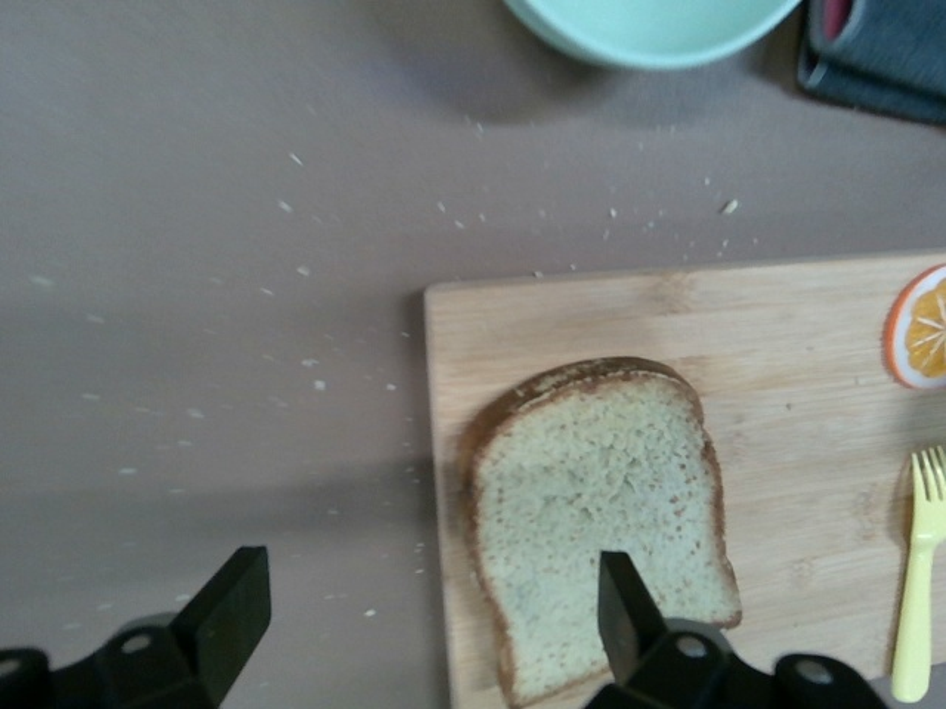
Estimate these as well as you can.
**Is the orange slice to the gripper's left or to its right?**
right

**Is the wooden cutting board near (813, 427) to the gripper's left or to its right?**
right

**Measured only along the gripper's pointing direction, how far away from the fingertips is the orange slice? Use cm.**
9.7 cm

